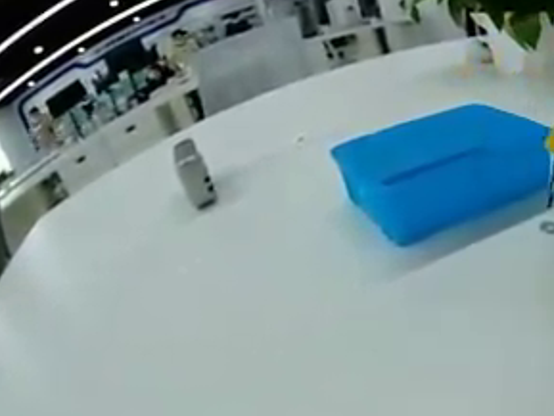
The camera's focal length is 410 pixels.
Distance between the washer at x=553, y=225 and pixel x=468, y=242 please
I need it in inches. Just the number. 2.8
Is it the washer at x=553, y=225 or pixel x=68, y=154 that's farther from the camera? pixel x=68, y=154
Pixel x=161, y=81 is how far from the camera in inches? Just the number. 204.1
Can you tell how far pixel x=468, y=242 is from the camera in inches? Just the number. 10.6
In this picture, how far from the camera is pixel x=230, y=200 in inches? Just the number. 19.6
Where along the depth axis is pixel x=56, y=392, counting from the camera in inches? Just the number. 12.2
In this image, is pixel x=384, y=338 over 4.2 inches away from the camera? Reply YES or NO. YES
